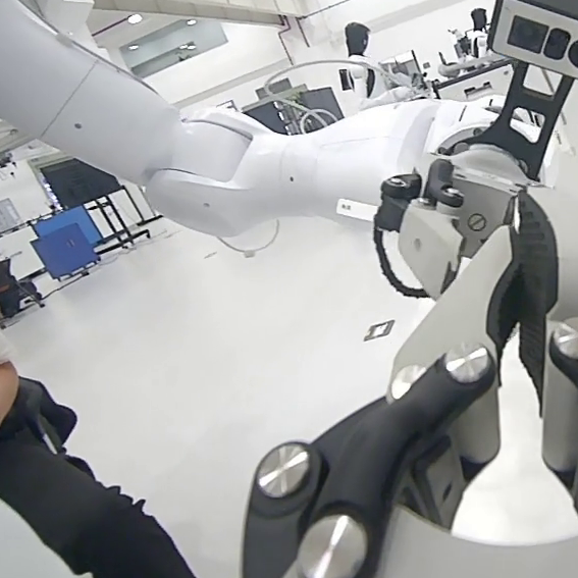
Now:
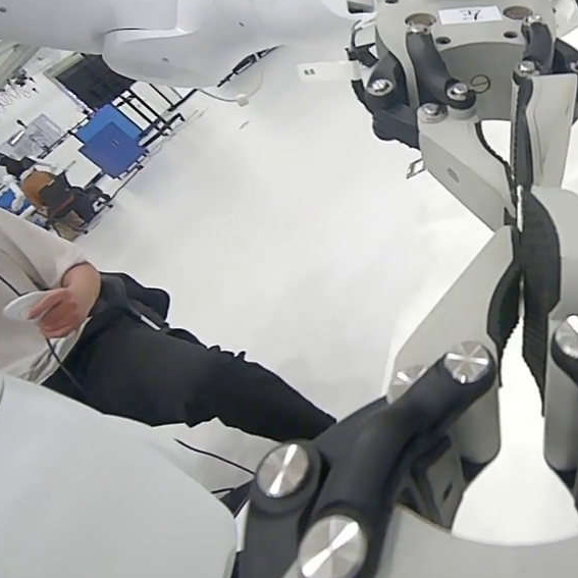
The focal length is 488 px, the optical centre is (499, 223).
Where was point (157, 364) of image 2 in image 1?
[49, 493]
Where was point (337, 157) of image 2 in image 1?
[299, 305]
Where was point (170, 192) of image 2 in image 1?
[113, 303]
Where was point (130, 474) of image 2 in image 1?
out of view
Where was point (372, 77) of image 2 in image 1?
moved
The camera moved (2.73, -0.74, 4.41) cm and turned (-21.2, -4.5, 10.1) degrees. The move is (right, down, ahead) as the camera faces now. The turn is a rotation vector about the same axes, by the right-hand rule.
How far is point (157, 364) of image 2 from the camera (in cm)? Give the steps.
Match in image 1: (49, 493)
Lens distortion: too large to triangulate
Depth ≈ 93.5 cm
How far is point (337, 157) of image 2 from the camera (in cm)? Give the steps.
Match in image 1: (299, 305)
Lens distortion: small
Corrected for the turn = (299, 305) rotated by (21.2, 4.5, -10.1) degrees = (345, 153)
Parallax in x = 345 - 337 = 8 px, too small to triangulate
Depth ≈ 337.1 cm
